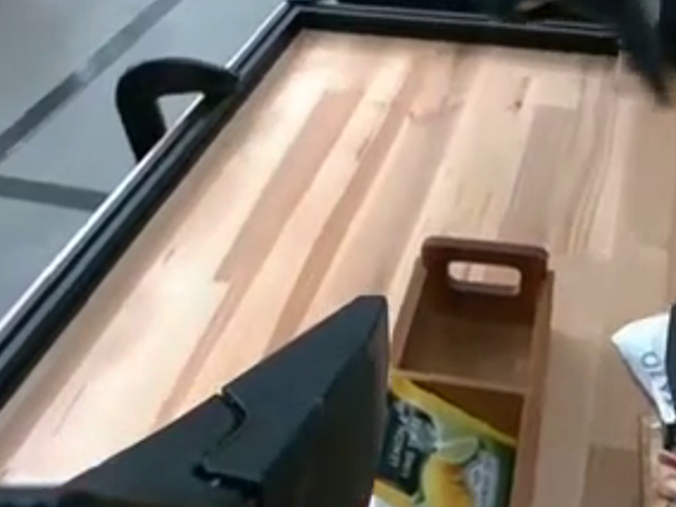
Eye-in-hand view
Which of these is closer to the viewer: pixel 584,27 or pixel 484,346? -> Pixel 484,346
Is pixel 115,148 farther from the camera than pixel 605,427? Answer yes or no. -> Yes
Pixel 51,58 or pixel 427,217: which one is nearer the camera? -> Pixel 427,217
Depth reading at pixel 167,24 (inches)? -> 103.6 inches
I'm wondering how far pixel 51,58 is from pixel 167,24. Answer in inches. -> 14.5 inches
